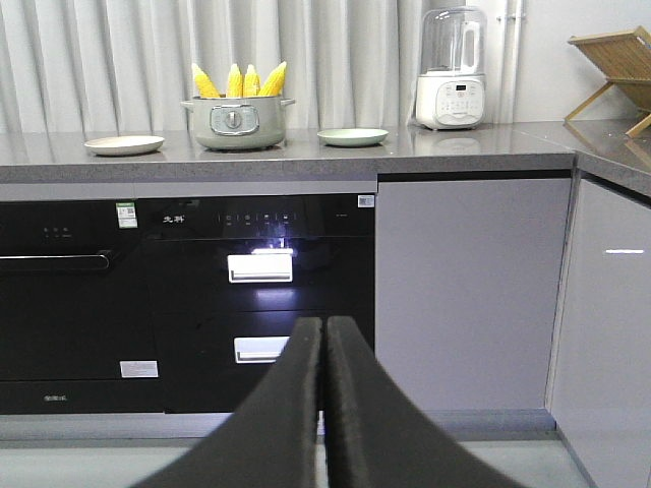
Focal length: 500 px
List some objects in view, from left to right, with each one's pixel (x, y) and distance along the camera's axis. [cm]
1. white plate: [135, 144]; 127.2 cm
2. yellow corn cob: [206, 88]; 134.3 cm
3. yellow corn cob: [235, 78]; 141.4 cm
4. gray cooking pot: [249, 122]; 125.6 cm
5. yellow corn cob: [251, 87]; 140.8 cm
6. yellow corn cob: [274, 84]; 133.3 cm
7. white plate: [353, 137]; 131.0 cm
8. white blender: [451, 83]; 153.2 cm
9. wooden rack: [624, 57]; 142.9 cm

